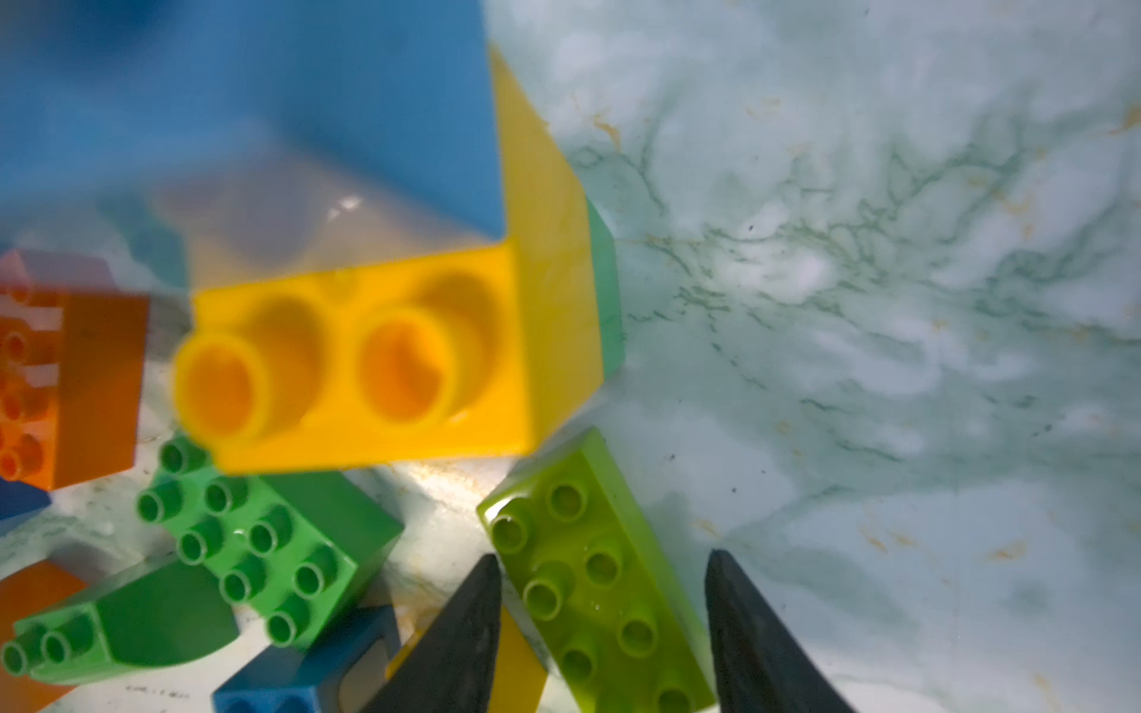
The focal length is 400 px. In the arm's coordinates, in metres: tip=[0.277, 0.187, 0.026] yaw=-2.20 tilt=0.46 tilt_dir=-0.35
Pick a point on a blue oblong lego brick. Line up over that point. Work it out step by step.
Blue oblong lego brick: pixel (287, 674)
Going straight down, the gripper lands at: (595, 575)
Error right in the image ≈ -0.079 m
Error up in the image ≈ -0.029 m
Image right, in the arm's axes = (cos(yaw), sin(yaw)) = (cos(-2.20), sin(-2.20)) = (-0.589, -0.808)
Image up, in the arm's axes = (-sin(yaw), cos(yaw)) = (0.808, -0.589)
Move = error right · image right + error up · image up = -0.079 · (-0.589, -0.808) + (-0.029) · (0.808, -0.589) = (0.023, 0.081) m
Target = tip + move = (0.277, 0.187) + (0.023, 0.081) = (0.300, 0.268) m
Distance to move = √(0.023² + 0.081²) = 0.084 m
Lined up already (within 0.02 m)? 0.084 ≥ 0.02, so no
